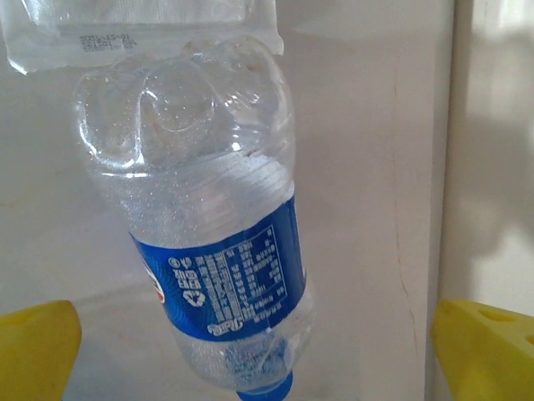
- In the direction the gripper is pointing, how far off is the blue barcode label?
- 0.012 m
- how far left-right is the blue barcode label relative to the hand
- 0.007 m left
